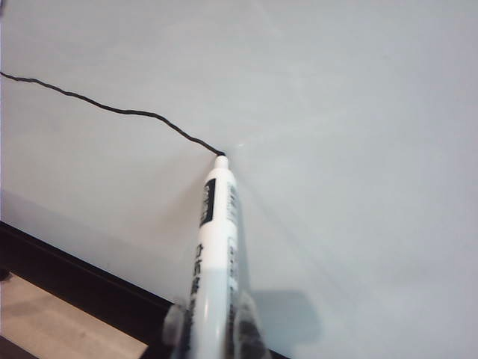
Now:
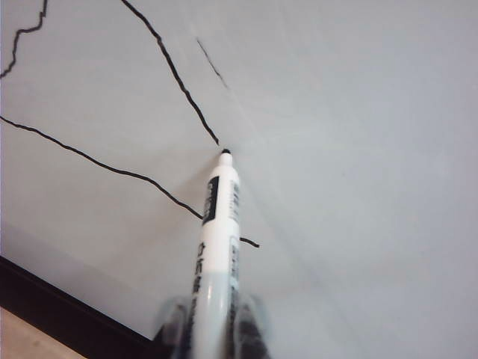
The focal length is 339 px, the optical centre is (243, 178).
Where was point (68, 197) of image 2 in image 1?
[77, 154]
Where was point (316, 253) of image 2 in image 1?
[354, 173]
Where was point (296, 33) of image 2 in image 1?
out of view
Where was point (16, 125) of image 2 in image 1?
[16, 78]
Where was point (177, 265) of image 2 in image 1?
[197, 214]
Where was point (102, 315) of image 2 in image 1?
[128, 283]
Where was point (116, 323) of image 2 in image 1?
[142, 291]
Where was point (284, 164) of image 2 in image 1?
[308, 59]
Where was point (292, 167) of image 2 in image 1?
[317, 62]
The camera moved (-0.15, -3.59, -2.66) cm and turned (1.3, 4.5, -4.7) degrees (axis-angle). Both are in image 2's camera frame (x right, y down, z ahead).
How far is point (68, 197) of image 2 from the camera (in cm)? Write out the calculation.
In image 1: (77, 154)
Lens distortion: small
With the camera's turn undone = (77, 154) rotated by (-1.3, -4.5, 4.7) degrees = (45, 146)
Disparity in y = 146 − 197 = -51 px
Pixels from centre = 146 − 178 = -32 px
Depth = (focal length × move down − pixels from centre × move ahead) / disparity = (339 × (-3.59) − (-32) × (-2.66)) / (-51) = (-1217.01 − 85.12) / (-51) = -1302.13 / (-51) = 25.5 cm
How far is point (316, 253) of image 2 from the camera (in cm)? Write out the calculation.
In image 1: (354, 173)
Lens distortion: small
With the camera's turn undone = (354, 173) rotated by (-1.3, -4.5, 4.7) degrees = (325, 189)
Disparity in y = 189 − 253 = -64 px
Pixels from centre = 189 − 178 = 11 px
Depth = (focal length × move down − pixels from centre × move ahead) / disparity = (339 × (-3.59) − 11 × (-2.66)) / (-64) = (-1217.01 − (-29.26)) / (-64) = -1187.75 / (-64) = 18.6 cm
